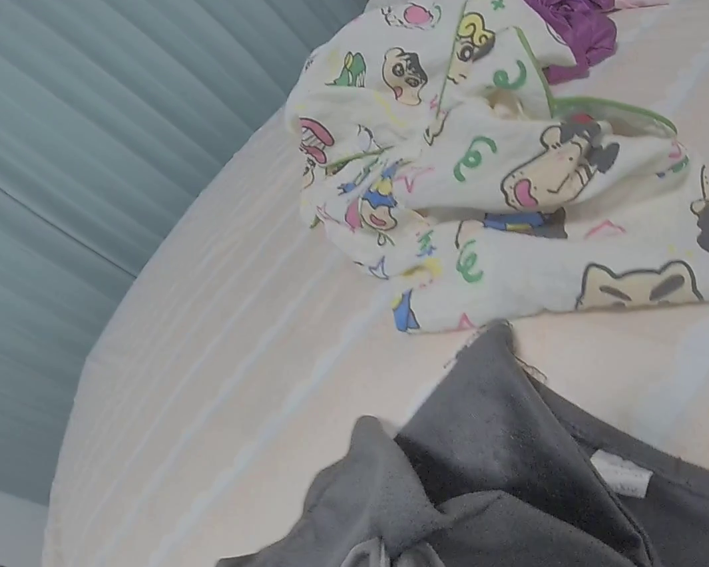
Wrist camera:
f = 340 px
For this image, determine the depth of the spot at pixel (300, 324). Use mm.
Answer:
Depth: 250 millimetres.
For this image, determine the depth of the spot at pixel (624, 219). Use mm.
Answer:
Depth: 133 millimetres.
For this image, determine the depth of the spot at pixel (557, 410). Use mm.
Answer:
Depth: 107 millimetres.
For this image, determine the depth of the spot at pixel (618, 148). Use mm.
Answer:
Depth: 121 millimetres.
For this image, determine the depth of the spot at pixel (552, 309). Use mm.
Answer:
Depth: 126 millimetres.
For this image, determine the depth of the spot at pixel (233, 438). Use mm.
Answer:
Depth: 224 millimetres.
